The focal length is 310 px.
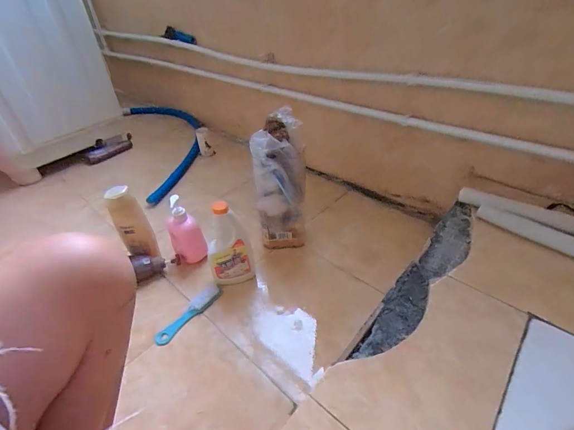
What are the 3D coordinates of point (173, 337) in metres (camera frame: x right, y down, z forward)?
(-0.231, 0.249, 0.635)

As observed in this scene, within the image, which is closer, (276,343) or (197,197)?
(276,343)

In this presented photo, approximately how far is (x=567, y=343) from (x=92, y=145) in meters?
1.48

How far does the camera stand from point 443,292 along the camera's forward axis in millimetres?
503

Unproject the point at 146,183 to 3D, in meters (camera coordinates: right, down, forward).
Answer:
(-0.574, -0.129, 1.284)

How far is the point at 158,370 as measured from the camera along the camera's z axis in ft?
1.89

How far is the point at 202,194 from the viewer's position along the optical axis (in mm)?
1028

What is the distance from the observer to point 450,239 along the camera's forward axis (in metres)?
0.60

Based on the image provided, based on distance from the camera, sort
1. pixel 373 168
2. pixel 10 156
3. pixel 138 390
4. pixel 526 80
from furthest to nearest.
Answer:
pixel 10 156 > pixel 373 168 > pixel 526 80 > pixel 138 390

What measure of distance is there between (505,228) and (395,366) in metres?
0.38

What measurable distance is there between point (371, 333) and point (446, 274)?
17.7 centimetres

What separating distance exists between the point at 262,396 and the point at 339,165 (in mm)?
720

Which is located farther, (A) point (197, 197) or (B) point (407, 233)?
(A) point (197, 197)

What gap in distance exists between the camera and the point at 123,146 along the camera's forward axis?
4.146 ft

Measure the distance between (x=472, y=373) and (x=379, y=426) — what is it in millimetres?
140

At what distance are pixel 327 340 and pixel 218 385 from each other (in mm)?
241

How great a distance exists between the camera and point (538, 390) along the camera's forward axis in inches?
15.34

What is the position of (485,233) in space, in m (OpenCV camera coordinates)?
(0.380, 0.036, 0.602)

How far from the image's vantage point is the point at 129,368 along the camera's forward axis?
0.58 m

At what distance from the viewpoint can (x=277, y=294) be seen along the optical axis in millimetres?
711

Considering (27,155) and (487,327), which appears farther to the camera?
(27,155)

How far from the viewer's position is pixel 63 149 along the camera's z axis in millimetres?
1174

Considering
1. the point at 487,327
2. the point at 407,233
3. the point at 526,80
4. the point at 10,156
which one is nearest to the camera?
the point at 487,327
